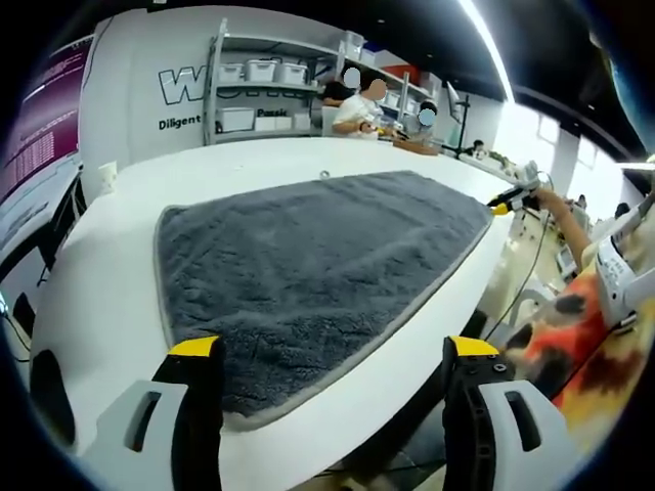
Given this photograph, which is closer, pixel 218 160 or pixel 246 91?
pixel 218 160

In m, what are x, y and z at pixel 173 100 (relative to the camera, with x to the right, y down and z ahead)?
(-1.798, -1.646, 1.538)

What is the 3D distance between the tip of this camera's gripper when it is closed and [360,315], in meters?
0.055

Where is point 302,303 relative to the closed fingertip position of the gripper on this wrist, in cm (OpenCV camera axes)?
(-2.2, -0.3, 5.1)

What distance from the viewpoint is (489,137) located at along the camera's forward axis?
393.8 centimetres

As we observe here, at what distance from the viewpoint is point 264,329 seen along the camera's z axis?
147mm

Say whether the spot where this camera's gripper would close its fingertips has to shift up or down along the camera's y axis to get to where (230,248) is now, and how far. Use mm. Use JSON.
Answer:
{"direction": "up", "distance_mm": 48}

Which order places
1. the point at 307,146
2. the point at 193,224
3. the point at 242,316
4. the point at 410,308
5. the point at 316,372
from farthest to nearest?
the point at 307,146 > the point at 193,224 > the point at 410,308 > the point at 242,316 > the point at 316,372

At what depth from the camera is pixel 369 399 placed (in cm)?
11.6

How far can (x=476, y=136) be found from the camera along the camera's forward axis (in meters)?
4.180

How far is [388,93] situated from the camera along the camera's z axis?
2.719 metres

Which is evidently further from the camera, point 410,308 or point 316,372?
point 410,308

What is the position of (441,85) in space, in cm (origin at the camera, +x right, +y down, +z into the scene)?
(287.5, -421.0, 399.0)

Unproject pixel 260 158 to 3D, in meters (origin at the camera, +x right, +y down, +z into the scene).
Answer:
(-0.228, -0.280, 0.627)

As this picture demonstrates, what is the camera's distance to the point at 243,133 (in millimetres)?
1970

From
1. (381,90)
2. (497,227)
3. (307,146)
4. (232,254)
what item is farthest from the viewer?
(381,90)

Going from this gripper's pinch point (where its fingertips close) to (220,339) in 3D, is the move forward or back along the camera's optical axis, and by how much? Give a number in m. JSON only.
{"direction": "back", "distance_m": 0.020}

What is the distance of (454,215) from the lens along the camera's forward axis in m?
0.393

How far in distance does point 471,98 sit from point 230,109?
18.855 ft

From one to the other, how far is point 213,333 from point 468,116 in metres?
6.459

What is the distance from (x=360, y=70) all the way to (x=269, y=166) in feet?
9.775

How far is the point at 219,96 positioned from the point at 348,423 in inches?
116.36

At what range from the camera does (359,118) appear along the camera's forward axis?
1.479 meters

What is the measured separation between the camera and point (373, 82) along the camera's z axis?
140.5cm

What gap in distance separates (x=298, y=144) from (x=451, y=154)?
1839mm

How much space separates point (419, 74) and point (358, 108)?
3.979 metres

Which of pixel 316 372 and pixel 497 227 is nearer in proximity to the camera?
pixel 316 372
